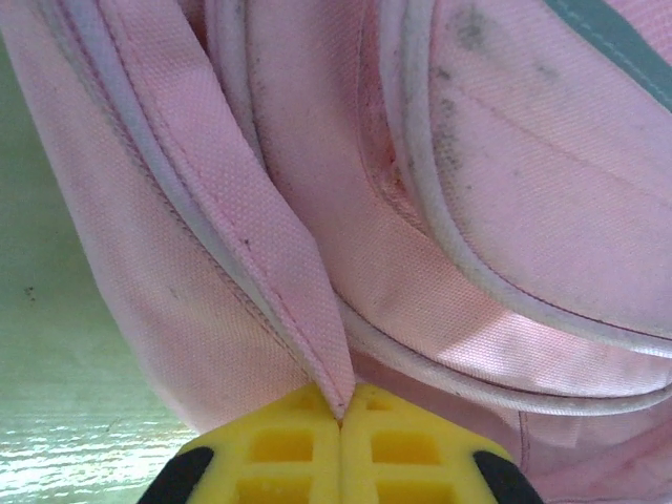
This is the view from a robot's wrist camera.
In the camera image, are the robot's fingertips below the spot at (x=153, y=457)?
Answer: No.
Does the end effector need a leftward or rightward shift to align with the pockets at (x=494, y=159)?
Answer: Confirmed: right.
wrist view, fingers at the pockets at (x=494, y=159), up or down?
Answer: Up from the camera's view.
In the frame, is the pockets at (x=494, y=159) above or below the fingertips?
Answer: The pockets at (x=494, y=159) appears above the fingertips in the frame.
